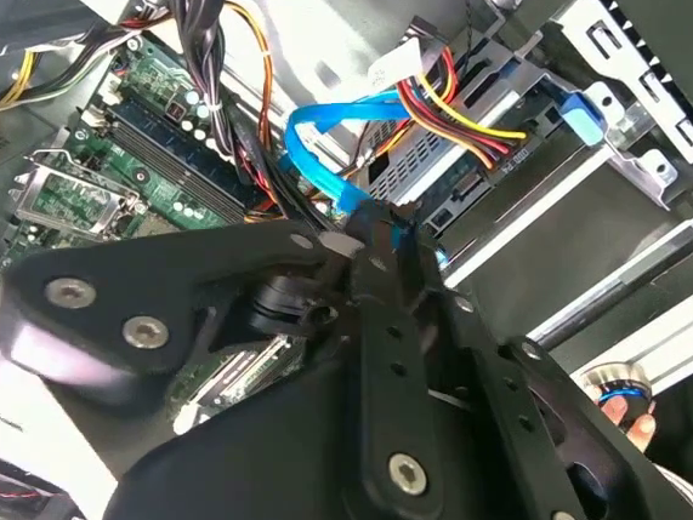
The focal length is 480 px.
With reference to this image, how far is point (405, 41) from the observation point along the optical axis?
0.564ft

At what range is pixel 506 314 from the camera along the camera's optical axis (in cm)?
25.9

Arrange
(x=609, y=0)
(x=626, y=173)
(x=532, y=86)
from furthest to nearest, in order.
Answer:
(x=626, y=173)
(x=532, y=86)
(x=609, y=0)

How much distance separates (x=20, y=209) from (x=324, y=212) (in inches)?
8.17

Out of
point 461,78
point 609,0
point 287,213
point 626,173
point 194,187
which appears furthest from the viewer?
point 194,187

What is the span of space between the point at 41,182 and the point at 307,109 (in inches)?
8.39

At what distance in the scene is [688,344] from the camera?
0.427 m

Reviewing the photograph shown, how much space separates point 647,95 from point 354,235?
104mm

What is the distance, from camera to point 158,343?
6.8 centimetres

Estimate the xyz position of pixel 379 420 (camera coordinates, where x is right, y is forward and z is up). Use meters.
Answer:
(0.005, 0.068, -0.023)

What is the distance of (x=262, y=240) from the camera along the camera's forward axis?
10.3 cm

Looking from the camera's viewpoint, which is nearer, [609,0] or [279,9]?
[609,0]

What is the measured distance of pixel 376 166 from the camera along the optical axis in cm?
25.9

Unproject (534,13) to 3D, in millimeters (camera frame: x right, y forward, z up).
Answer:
(55, 139, 72)

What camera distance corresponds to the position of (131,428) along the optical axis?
66 mm

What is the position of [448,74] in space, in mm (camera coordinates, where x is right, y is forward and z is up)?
(45, 213, 83)

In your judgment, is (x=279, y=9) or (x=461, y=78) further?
(x=279, y=9)

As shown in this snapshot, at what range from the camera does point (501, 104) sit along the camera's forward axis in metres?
0.174

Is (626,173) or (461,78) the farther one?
(461,78)

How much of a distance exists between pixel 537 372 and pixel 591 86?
105 millimetres

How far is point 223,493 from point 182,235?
0.051 m

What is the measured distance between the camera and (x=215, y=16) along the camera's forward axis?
19.4 centimetres

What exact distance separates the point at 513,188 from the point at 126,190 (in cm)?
26.4
